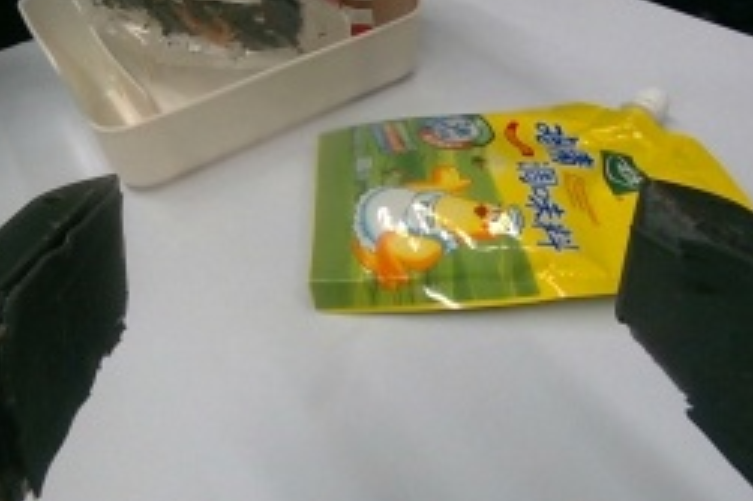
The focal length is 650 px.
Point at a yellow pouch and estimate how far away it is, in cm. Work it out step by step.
Pixel: (475, 208)
Endpoints: (316, 226), (737, 183)
Apparent span = sqrt((737 - 316)^2 + (226 - 183)^2) = 423 px
Physical span: about 20.1 cm
Distance = focal length * physical span / apparent span = 650 * 20.1 / 423 = 30.9 cm
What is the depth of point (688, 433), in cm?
23.4
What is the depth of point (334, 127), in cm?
41.5
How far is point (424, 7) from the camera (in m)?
0.527
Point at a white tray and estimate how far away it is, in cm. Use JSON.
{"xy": [169, 133], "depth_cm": 36.6}
